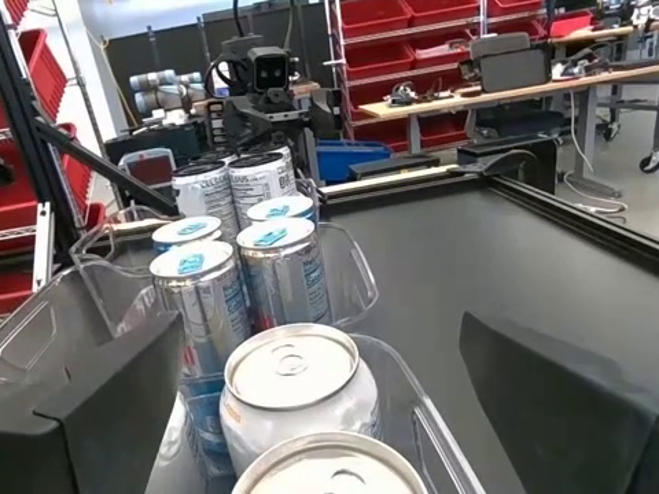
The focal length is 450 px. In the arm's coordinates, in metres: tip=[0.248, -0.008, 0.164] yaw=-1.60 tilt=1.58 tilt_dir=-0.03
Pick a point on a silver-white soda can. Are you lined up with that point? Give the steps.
Silver-white soda can: pixel (324, 461)
Where the gripper would land if lowered vertically: (350, 483)
Offset right in the image ≈ -0.006 m
Offset up in the image ≈ 0.009 m
Image right, in the arm's axes = (cos(yaw), sin(yaw)) = (cos(-1.60), sin(-1.60)) = (-0.029, -1.000)
Image up, in the arm's axes = (-sin(yaw), cos(yaw)) = (1.000, -0.029)
Move = offset right × image right + offset up × image up = -0.006 × (-0.029, -1.000) + 0.009 × (1.000, -0.029) = (0.009, 0.006) m
New position = tip + move = (0.248, -0.008) + (0.009, 0.006) = (0.257, -0.002) m
Length of the move = √(0.009² + 0.006²) = 0.011 m
Lined up (within 0.02 m)? 0.011 < 0.02, so yes
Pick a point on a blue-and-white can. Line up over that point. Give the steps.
Blue-and-white can: pixel (282, 255)
Where the gripper would land if lowered vertically: (350, 483)
Offset right in the image ≈ -0.017 m
Offset up in the image ≈ 0.161 m
Image right, in the arm's axes = (cos(yaw), sin(yaw)) = (cos(-1.60), sin(-1.60)) = (-0.029, -1.000)
Image up, in the arm's axes = (-sin(yaw), cos(yaw)) = (1.000, -0.029)
Move = offset right × image right + offset up × image up = -0.017 × (-0.029, -1.000) + 0.161 × (1.000, -0.029) = (0.161, 0.012) m
New position = tip + move = (0.248, -0.008) + (0.161, 0.012) = (0.409, 0.004) m
Length of the move = √(0.161² + 0.012²) = 0.161 m
Already lined up (within 0.02 m)? 0.161 ≥ 0.02, so no
